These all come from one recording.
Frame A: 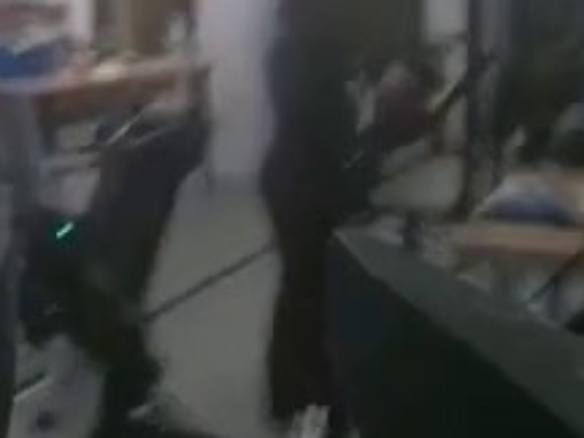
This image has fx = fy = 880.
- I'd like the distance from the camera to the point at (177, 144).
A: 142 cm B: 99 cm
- B
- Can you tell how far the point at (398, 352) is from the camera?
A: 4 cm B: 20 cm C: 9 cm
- C
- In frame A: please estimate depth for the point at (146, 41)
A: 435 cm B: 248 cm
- A
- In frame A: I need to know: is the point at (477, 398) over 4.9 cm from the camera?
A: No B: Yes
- B
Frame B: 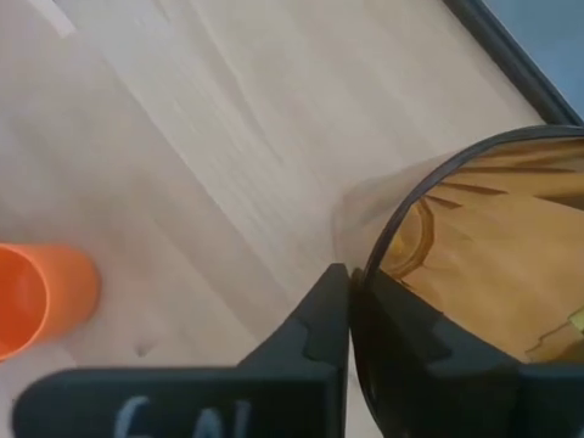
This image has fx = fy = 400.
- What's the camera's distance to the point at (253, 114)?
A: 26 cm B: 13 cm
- A
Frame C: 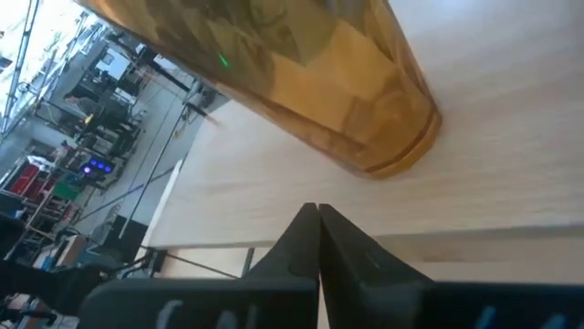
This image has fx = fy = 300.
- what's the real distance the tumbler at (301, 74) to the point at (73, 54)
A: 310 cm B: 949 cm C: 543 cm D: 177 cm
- C
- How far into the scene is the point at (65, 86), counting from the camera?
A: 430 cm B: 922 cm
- A
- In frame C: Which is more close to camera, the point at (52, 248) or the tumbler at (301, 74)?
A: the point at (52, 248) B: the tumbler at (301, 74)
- B
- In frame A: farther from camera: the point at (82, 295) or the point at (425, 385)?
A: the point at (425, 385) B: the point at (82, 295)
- B
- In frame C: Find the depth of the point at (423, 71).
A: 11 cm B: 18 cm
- B
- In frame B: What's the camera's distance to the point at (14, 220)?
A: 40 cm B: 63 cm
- A
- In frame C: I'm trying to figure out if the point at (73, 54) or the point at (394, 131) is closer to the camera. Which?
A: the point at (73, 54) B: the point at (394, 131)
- B
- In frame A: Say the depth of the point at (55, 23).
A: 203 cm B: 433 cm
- B
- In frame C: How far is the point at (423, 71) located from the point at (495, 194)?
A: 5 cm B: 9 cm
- B
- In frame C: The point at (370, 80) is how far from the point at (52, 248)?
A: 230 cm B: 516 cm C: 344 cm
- A
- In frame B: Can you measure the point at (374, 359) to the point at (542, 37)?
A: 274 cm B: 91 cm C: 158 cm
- C
